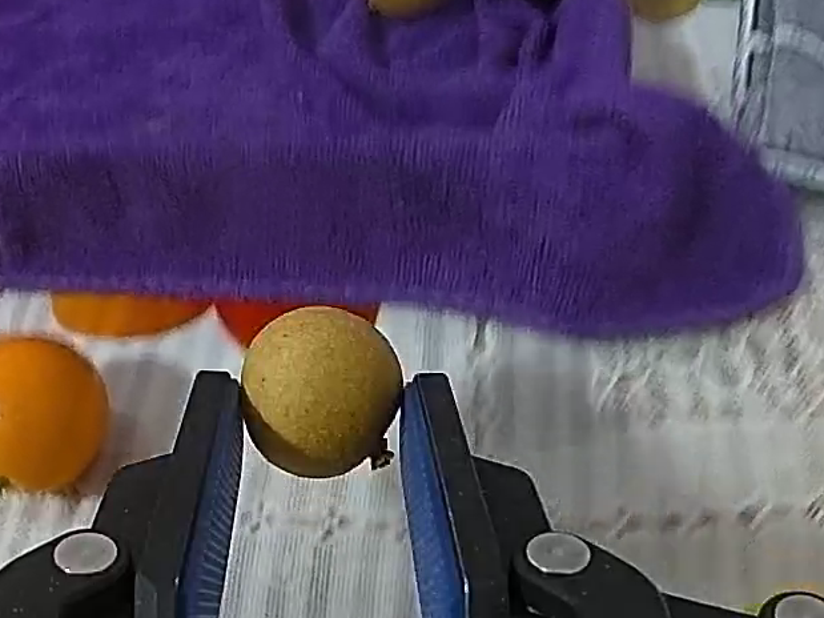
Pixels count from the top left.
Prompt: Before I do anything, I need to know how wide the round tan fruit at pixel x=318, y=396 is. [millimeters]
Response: 23 mm.

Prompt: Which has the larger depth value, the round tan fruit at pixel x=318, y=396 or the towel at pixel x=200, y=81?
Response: The towel.

